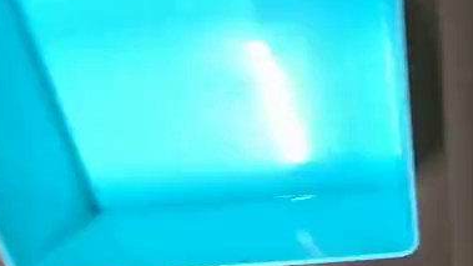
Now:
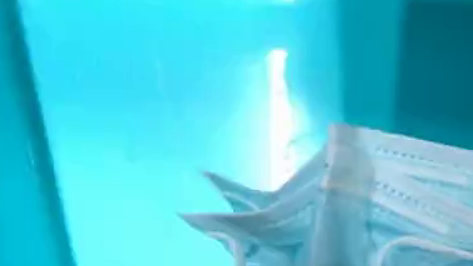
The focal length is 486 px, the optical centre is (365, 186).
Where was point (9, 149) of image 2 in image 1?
[22, 76]
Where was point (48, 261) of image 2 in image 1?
[60, 155]
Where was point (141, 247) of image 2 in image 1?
[120, 138]
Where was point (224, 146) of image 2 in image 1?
[157, 54]
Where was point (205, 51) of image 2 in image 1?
out of view
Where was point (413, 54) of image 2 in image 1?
out of view
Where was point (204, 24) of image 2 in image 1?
out of view
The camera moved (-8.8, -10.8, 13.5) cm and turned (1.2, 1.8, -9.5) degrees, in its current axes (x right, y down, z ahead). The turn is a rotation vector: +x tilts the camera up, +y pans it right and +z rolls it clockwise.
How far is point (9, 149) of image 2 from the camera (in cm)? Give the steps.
In image 1: (22, 76)
Lens distortion: too large to triangulate
Depth ≈ 24.7 cm
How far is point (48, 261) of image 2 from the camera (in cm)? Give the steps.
In image 1: (60, 155)
Lens distortion: small
Without the rotation = (60, 155) rotated by (-1.2, -1.8, 9.5) degrees = (48, 113)
Parallax in y = 113 - 261 = -148 px
Pixels from centre = 113 - 186 = -73 px
Depth = (focal length · move down - pixels from centre · move ahead) / parallax = (486 · (-10.8) - (-73) · 13.5) / (-148) = (-5248.8 - (-985.5)) / (-148) = -4263.3 / (-148) = 28.8 cm
